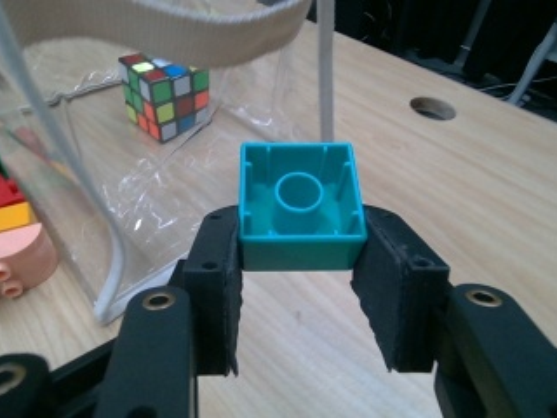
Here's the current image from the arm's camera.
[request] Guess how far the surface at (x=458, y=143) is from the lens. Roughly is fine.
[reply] 37 centimeters
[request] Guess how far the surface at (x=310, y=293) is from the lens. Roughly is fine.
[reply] 23 centimeters
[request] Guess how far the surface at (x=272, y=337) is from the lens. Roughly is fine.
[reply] 21 centimeters
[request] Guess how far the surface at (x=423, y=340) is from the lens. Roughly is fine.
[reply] 8 centimeters
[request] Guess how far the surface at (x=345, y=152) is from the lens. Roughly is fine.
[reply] 10 centimeters
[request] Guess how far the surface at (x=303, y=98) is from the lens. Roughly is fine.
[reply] 40 centimeters
